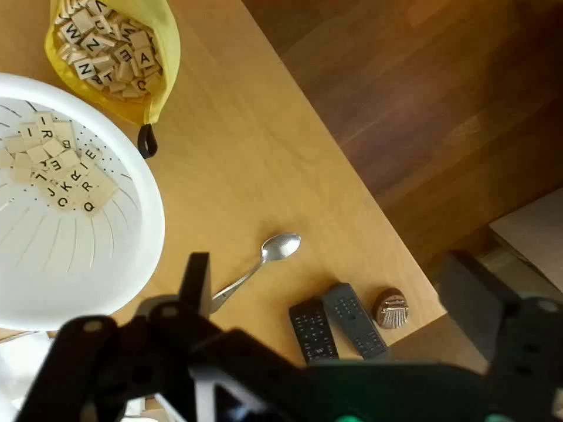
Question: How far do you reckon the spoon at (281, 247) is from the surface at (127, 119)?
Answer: 26.8 centimetres

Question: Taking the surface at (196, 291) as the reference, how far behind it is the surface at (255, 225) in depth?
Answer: 47.5 centimetres

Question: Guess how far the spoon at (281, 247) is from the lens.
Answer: 60.6 centimetres

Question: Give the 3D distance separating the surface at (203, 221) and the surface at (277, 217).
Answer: 10.3 centimetres

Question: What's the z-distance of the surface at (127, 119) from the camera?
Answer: 46.9 centimetres

